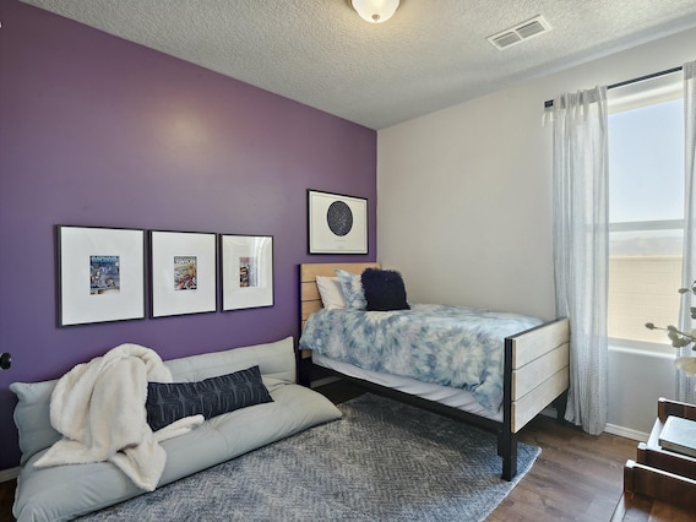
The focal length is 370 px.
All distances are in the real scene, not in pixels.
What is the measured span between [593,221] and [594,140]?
0.58m

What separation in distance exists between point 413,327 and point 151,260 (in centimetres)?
186

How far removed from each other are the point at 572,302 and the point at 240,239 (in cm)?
258

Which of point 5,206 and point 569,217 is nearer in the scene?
point 5,206

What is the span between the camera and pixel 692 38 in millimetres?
2249

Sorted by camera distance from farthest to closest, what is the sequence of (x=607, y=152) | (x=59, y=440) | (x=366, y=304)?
1. (x=366, y=304)
2. (x=607, y=152)
3. (x=59, y=440)

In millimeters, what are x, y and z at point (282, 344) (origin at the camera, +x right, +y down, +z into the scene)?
(-544, 702, 3148)

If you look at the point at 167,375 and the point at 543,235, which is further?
the point at 543,235

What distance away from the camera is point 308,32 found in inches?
93.6

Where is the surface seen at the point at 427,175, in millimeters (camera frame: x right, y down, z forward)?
(803, -861, 3746)

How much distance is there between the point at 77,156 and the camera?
2.37 m

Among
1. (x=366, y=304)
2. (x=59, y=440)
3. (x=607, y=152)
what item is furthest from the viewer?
(x=366, y=304)

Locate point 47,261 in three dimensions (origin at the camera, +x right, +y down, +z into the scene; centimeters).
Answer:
(-176, 0, 226)

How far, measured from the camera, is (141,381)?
2.24m

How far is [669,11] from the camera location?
2120 mm

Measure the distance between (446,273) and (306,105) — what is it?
6.87ft

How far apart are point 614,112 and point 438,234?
167 centimetres

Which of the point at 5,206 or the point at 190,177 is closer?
the point at 5,206

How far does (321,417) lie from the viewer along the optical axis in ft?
8.85

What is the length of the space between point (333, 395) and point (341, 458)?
1136 millimetres

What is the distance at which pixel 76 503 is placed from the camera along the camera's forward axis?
1.77 m

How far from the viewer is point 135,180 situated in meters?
2.59

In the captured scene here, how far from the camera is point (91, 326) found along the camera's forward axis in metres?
2.40
